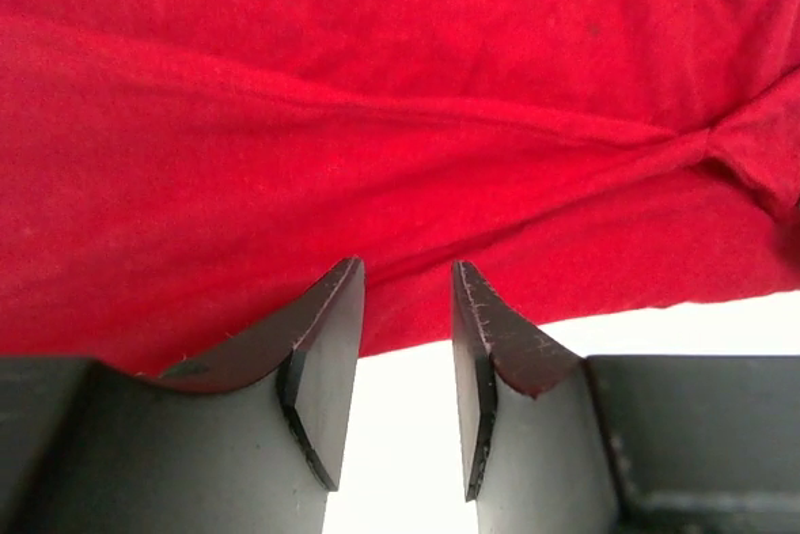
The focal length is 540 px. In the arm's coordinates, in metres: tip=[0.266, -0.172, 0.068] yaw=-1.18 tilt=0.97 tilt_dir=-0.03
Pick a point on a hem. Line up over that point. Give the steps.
Hem: at (598, 325)
Where the gripper would land: (368, 262)
Offset right in the image ≈ 0.143 m
Offset up in the image ≈ -0.045 m
Image right, in the arm's axes = (cos(yaw), sin(yaw)) = (cos(-1.18), sin(-1.18)) = (0.381, -0.925)
Image up, in the arm's axes = (-sin(yaw), cos(yaw)) = (0.925, 0.381)
Move = offset right * image right + offset up * image up = 0.143 * (0.381, -0.925) + (-0.045) * (0.925, 0.381) = (0.013, -0.149) m
Goal = tip + move = (0.266, -0.172) + (0.013, -0.149) = (0.279, -0.321) m
Distance to move = sqrt(0.013^2 + (-0.149)^2) = 0.150 m
Already lined up (within 0.02 m)? 0.150 >= 0.02, so no
